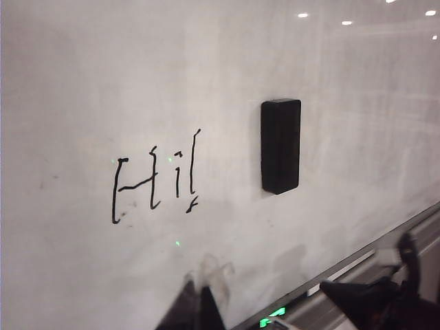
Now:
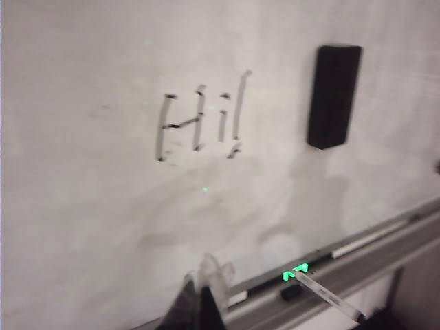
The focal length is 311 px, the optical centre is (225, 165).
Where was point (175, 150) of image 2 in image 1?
[131, 211]
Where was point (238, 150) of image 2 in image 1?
[196, 203]
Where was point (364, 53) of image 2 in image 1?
[304, 105]
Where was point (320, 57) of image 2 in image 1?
[263, 112]
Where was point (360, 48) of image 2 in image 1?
[299, 101]
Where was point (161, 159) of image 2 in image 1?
[117, 221]
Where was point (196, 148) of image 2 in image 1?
[154, 207]
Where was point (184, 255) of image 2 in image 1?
[149, 317]
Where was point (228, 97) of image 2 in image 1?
[181, 155]
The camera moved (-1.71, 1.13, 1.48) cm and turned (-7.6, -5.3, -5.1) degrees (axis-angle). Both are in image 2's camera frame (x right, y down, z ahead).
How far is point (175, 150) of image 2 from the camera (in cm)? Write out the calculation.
Same point in image 1: (131, 211)
Lens distortion: small
Without the rotation = (131, 211) rotated by (7.6, 5.3, 5.1) degrees = (161, 162)
Shift in x = 161 - 175 = -14 px
Pixels from centre = 161 - 225 = -64 px
Depth = (focal length * move right - pixels from centre * move ahead) / shift = (311 * (-1.71) - (-64) * 1.48) / (-14) = (-531.81 - (-94.72)) / (-14) = -437.09 / (-14) = 31.2 cm
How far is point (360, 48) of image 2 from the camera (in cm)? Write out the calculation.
Same point in image 1: (299, 101)
Lens distortion: small
Without the rotation = (299, 101) rotated by (7.6, 5.3, 5.1) degrees = (341, 63)
Shift in x = 341 - 360 = -19 px
Pixels from centre = 341 - 225 = 116 px
Depth = (focal length * move right - pixels from centre * move ahead) / shift = (311 * (-1.71) - 116 * 1.48) / (-19) = (-531.81 - 171.68) / (-19) = -703.49 / (-19) = 37.0 cm
